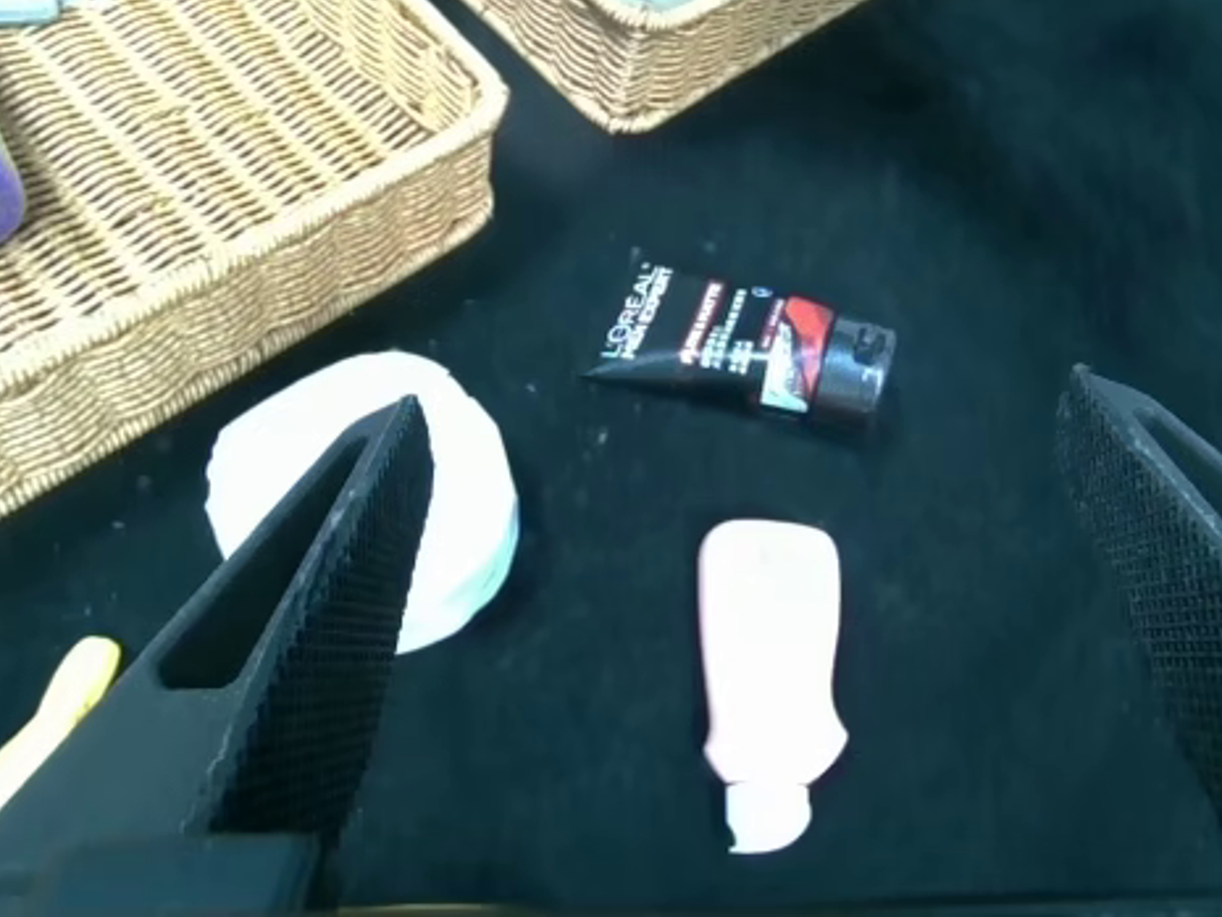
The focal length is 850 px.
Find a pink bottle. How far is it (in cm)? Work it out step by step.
Location: (768, 660)
Endpoints: (767, 522), (779, 850)
Size in pixels = sqrt((779 - 767)**2 + (850 - 522)**2) = 328 px
Real size ~ 11.3 cm
Distance from the camera = focal length * real size / size in pixels = 850 * 11.3 / 328 = 29.3 cm
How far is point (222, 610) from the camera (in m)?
0.08
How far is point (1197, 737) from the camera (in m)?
0.09
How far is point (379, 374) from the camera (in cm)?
30.6
